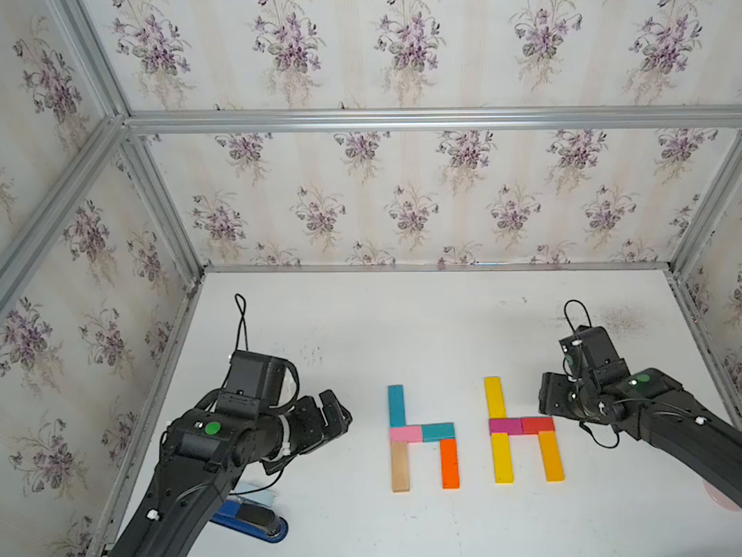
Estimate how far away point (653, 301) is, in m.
1.185
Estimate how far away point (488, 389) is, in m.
1.015
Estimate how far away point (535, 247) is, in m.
1.241
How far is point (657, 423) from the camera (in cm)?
57.1
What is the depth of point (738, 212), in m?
1.068
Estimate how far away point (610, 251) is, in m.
1.256
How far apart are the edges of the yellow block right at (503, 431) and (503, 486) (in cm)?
10.0
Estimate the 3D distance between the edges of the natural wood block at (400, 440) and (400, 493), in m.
0.092
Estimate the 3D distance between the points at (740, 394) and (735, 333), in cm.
12.8
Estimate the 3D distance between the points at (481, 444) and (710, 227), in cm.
73.2
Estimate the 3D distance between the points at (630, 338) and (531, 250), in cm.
31.2
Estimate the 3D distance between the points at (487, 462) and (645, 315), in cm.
51.9
